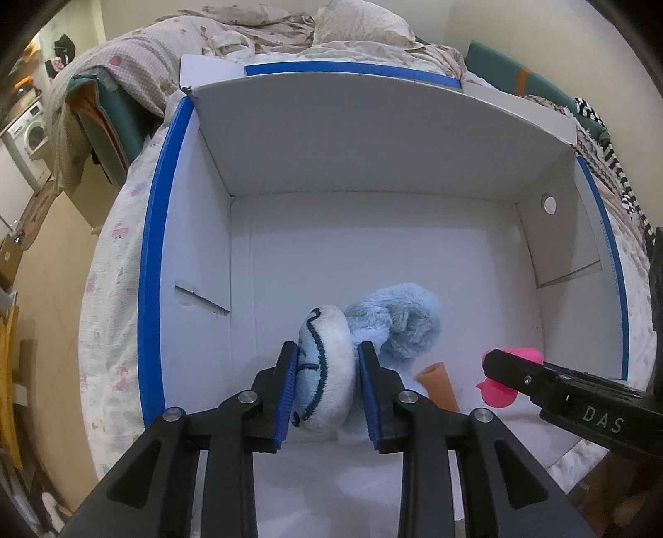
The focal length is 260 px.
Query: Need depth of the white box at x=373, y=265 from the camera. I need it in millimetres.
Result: 212 millimetres from the camera.
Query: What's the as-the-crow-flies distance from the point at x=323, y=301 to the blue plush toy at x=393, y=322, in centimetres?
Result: Close to 8.0 centimetres.
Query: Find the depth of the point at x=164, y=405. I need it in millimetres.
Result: I'd say 75 millimetres.
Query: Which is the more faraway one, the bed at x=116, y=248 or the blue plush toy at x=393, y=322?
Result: The more distant is the bed.
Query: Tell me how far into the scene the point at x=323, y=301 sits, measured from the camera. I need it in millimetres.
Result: About 202 millimetres.
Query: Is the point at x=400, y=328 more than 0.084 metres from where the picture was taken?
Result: yes
